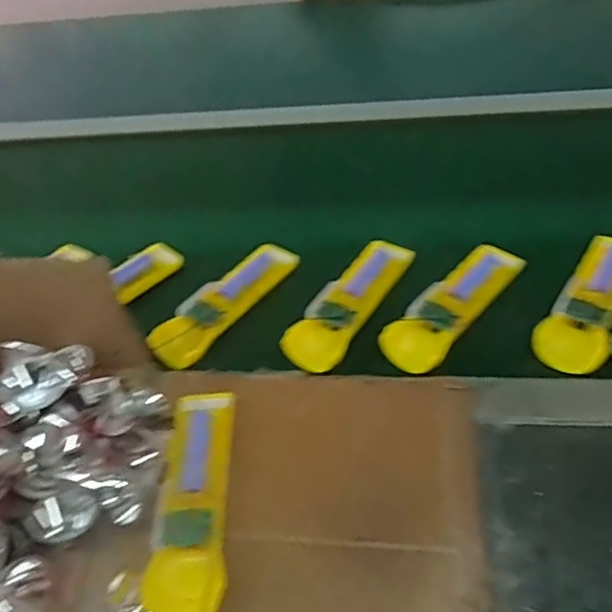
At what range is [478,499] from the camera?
0.42 m

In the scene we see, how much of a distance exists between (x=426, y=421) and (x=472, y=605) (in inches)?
5.18

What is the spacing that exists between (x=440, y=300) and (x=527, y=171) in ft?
0.66

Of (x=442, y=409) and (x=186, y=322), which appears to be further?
(x=186, y=322)

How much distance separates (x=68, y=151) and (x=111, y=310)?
40.0 cm

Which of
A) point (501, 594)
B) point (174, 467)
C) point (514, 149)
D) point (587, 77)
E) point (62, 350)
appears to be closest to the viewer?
point (501, 594)

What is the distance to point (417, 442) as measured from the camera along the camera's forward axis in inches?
17.61

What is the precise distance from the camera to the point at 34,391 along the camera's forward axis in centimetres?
46.7

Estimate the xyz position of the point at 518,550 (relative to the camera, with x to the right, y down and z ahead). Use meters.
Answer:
(0.142, 0.163, 0.393)

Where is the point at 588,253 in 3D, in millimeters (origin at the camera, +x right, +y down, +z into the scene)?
(251, -47, 526)

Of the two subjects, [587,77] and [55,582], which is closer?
[55,582]

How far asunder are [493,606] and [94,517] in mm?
271

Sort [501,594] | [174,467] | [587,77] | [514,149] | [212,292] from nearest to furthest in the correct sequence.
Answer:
[501,594]
[174,467]
[212,292]
[514,149]
[587,77]

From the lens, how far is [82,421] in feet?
1.45

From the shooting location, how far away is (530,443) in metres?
0.44

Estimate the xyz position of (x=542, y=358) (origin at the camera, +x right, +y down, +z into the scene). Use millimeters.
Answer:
(189, 42, 472)

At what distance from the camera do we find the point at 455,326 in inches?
19.74

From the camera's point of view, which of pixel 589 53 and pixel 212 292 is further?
pixel 589 53

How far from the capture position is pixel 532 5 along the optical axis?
0.84m

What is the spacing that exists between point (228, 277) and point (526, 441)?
302 mm

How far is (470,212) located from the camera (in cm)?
62.2

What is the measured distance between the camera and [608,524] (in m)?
0.40

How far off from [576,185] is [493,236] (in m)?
0.09
